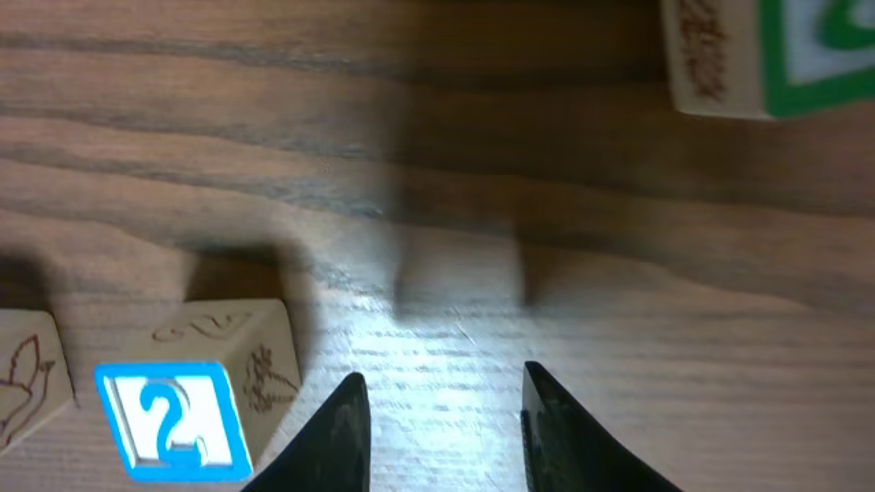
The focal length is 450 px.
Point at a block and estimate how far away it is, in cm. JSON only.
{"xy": [198, 384], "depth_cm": 9.0}
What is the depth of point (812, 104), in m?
0.063
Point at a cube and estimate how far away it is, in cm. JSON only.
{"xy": [34, 377], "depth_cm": 11.8}
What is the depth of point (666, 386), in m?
0.113
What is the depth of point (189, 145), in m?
0.105
